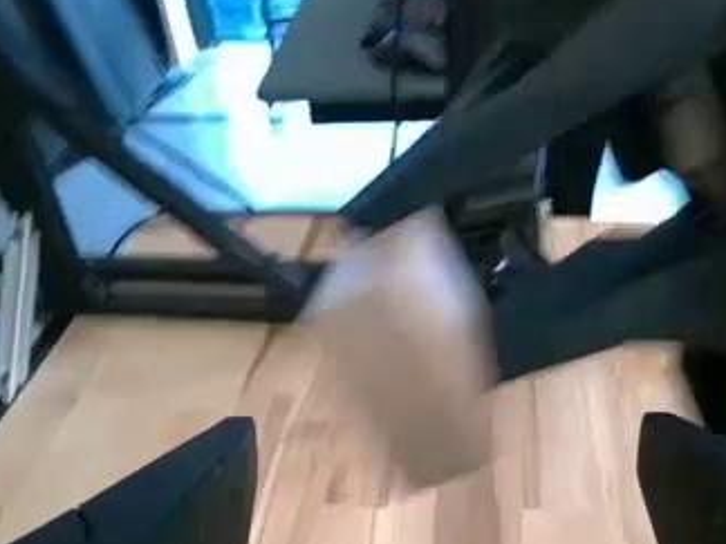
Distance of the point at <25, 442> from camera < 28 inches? yep
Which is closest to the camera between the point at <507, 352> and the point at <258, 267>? The point at <507, 352>, I think.
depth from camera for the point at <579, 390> Roughly 21.8 inches from the viewpoint.
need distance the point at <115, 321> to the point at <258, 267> It's about 6.2 inches.
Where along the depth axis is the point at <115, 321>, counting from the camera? It's 26.3 inches away.
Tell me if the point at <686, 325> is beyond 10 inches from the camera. nope
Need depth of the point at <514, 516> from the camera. About 18.3 inches from the camera.
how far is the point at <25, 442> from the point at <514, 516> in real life Looks like 14.5 inches.
